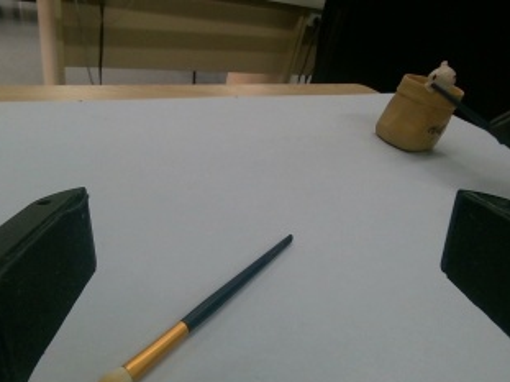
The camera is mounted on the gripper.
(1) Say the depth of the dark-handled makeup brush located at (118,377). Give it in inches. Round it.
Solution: 6 inches
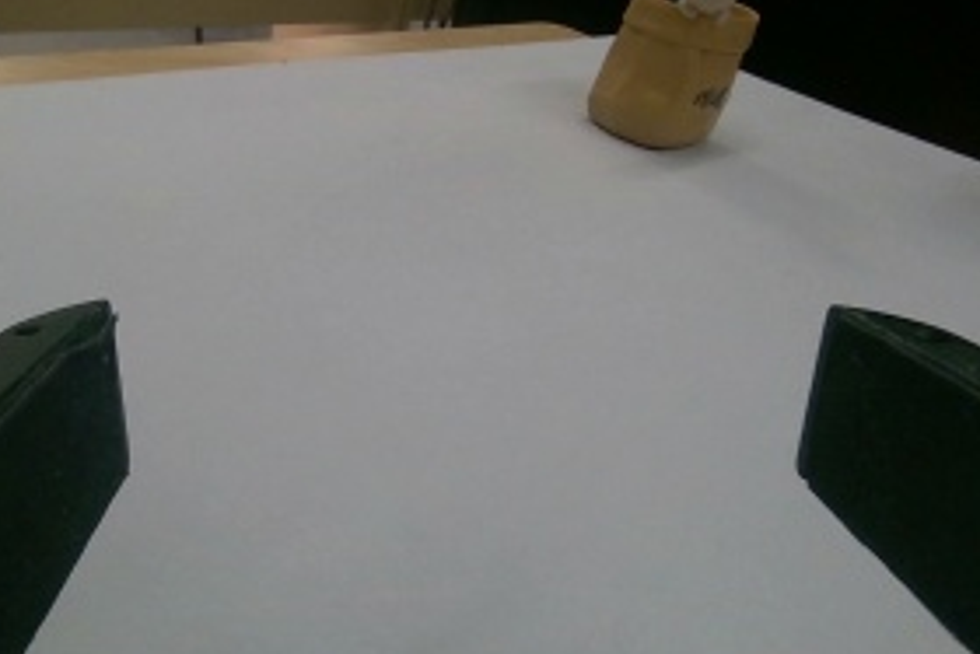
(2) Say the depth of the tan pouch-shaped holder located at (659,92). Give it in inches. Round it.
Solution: 17 inches
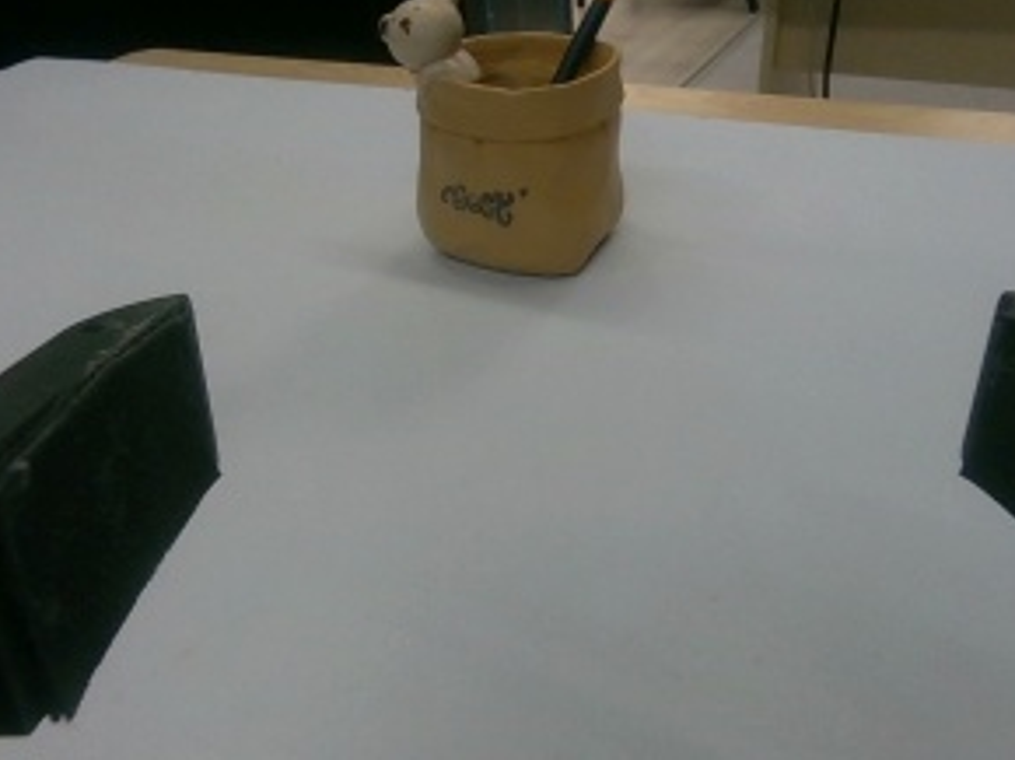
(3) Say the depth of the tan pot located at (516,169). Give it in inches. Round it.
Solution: 11 inches
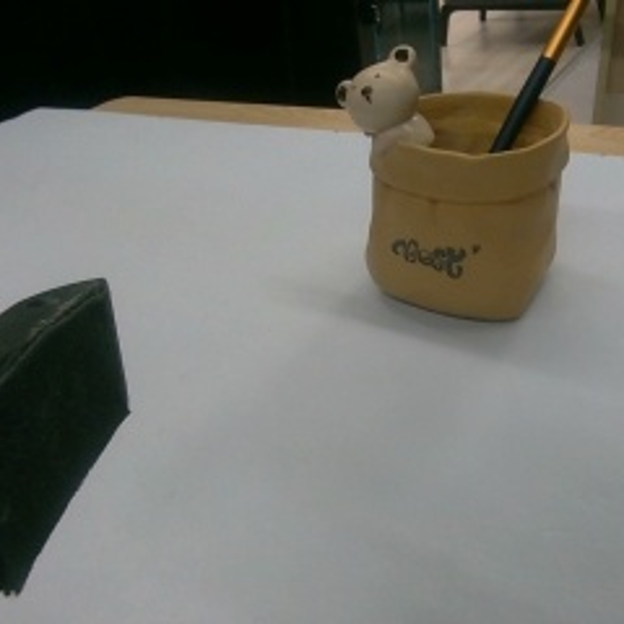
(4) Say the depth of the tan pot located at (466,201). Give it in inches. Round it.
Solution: 8 inches
